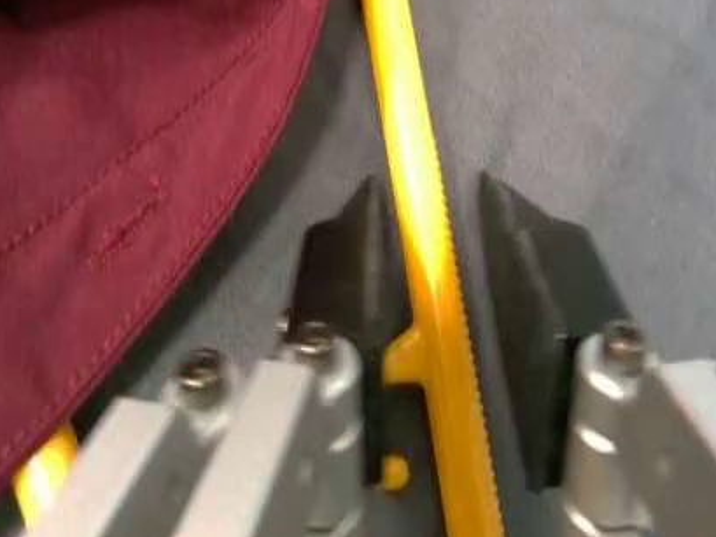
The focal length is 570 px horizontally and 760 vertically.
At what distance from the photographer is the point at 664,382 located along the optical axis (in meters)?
0.08

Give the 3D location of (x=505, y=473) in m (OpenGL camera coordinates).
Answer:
(0.036, -0.037, -0.138)

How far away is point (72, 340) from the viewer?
0.11 m

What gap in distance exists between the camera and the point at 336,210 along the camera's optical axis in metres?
0.14

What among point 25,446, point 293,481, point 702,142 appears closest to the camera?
point 293,481

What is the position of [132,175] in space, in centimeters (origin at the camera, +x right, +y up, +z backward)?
(-4.8, 1.5, -12.1)

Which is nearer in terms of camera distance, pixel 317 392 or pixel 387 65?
pixel 317 392

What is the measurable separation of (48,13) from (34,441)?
66mm

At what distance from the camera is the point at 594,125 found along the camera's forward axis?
0.16m

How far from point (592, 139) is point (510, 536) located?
83mm

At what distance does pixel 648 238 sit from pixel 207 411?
0.13 m

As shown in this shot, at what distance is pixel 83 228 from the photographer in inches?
4.61

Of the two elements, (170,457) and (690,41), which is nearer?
(170,457)

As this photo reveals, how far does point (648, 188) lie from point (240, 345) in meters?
0.12

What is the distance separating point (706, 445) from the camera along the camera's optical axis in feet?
0.22

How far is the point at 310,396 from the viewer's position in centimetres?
8.0

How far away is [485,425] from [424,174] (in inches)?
1.81

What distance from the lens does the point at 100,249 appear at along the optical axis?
11.7cm

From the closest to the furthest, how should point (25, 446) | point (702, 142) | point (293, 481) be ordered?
1. point (293, 481)
2. point (25, 446)
3. point (702, 142)

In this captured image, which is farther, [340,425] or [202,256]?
[202,256]

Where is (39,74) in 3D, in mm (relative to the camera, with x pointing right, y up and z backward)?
(-66, 30, -118)

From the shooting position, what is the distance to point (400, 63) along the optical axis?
136 mm

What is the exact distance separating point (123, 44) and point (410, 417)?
0.295 feet
